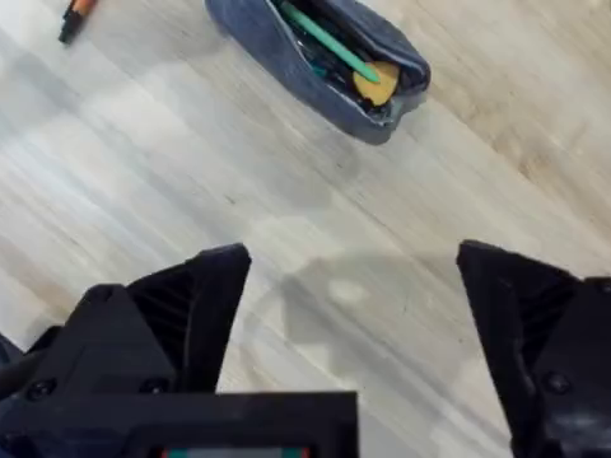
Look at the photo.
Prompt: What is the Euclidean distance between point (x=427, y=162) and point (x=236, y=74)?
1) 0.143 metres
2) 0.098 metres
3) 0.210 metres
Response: 3) 0.210 metres

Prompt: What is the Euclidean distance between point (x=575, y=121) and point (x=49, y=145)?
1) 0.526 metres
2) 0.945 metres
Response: 1) 0.526 metres

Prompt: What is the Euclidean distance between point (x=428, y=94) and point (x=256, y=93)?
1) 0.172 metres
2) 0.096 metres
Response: 1) 0.172 metres

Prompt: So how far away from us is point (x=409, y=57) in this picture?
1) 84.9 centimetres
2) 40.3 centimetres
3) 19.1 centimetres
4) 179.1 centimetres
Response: 2) 40.3 centimetres

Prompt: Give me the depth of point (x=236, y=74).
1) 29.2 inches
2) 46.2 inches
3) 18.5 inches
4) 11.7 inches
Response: 3) 18.5 inches

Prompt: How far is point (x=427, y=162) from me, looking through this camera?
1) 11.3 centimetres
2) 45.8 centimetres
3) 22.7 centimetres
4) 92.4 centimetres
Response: 2) 45.8 centimetres

